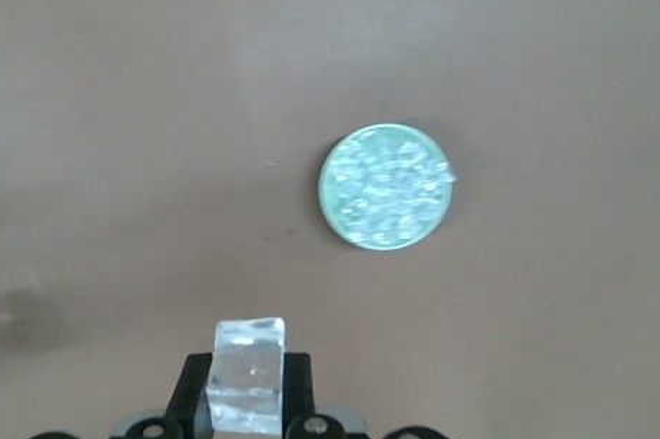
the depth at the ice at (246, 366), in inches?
Depth: 6in.
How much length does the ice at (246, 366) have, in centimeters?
It comes to about 3cm.
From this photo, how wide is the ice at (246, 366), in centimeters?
I'd estimate 2cm.
